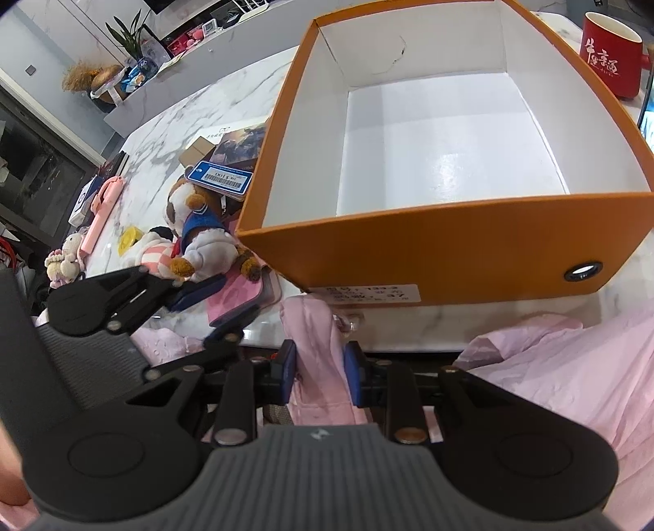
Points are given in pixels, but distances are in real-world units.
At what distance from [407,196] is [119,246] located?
1.353ft

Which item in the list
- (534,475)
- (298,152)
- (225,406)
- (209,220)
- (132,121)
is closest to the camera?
(534,475)

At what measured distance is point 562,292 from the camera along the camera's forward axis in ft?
0.506

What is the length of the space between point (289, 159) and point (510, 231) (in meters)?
0.140

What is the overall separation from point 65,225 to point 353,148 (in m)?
2.752

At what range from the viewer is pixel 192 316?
0.291 m

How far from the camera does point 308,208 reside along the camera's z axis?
0.210m

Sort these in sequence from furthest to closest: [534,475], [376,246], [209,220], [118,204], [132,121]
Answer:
1. [132,121]
2. [118,204]
3. [209,220]
4. [376,246]
5. [534,475]

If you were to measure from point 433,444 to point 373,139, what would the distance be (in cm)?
29.2

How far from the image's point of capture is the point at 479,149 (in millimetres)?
233

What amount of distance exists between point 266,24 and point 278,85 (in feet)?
4.604

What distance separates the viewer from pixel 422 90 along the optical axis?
0.289 metres

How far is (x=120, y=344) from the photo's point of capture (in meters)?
0.138

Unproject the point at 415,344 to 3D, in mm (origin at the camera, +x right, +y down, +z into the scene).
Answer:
(63, 47, 198)

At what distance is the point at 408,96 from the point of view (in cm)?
29.4

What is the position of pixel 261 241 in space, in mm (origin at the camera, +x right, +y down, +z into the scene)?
(-28, -16, 140)

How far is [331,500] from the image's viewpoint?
38mm

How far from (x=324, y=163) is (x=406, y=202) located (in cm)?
7.6

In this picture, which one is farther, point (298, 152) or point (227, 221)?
point (227, 221)

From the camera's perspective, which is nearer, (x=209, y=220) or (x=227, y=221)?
(x=209, y=220)

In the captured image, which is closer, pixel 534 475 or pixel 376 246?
pixel 534 475

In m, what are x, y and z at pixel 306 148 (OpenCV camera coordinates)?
(-0.011, -0.095, 0.214)

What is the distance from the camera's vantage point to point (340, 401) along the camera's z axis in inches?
4.87
